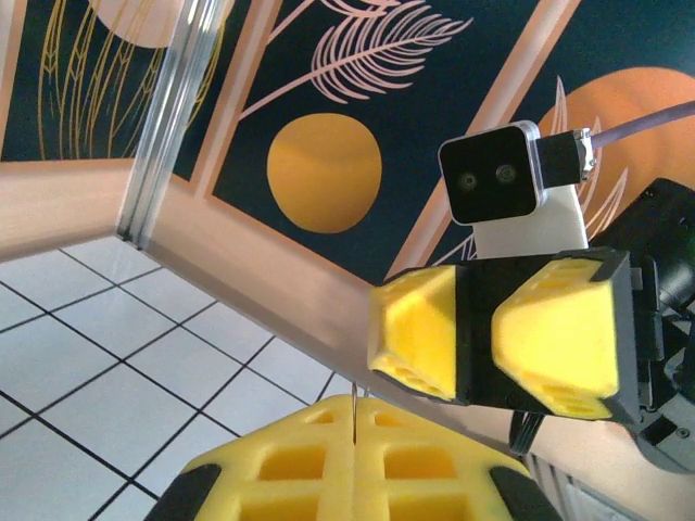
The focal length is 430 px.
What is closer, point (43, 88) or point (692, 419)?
point (692, 419)

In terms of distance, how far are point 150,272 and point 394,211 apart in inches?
14.32

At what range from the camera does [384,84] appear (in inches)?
23.00

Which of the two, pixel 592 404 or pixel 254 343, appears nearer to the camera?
pixel 592 404

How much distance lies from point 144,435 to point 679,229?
1.416 feet

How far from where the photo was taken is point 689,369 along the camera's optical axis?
23.6cm

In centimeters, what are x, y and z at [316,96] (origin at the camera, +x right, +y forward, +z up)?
(-4.1, 61.1, 23.8)

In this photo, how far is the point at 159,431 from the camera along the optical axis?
1.318 feet

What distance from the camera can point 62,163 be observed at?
0.55 metres

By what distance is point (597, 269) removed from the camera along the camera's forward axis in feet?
0.46

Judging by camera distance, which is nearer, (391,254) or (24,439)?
(24,439)

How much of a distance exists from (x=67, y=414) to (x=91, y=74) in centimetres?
39.4

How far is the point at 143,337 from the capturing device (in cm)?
50.0

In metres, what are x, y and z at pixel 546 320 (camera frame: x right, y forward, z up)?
(0.057, 0.121, -0.016)

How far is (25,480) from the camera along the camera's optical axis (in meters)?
0.32

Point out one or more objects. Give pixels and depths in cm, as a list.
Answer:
- back wall (251, 272): 70.9 cm

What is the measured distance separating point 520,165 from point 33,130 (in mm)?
535

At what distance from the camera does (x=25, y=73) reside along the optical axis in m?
0.44
